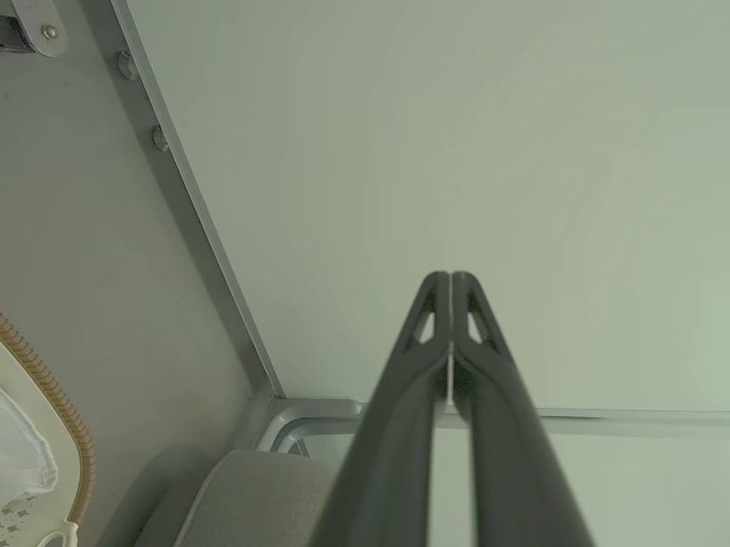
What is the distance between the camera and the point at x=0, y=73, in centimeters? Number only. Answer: 51.3
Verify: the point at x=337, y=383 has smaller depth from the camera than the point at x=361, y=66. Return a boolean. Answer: false
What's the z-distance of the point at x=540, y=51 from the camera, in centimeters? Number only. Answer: 47.0
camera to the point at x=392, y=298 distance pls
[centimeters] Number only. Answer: 74.8
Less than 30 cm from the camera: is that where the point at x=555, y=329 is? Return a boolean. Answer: false
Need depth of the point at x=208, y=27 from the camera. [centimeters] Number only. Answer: 55.6
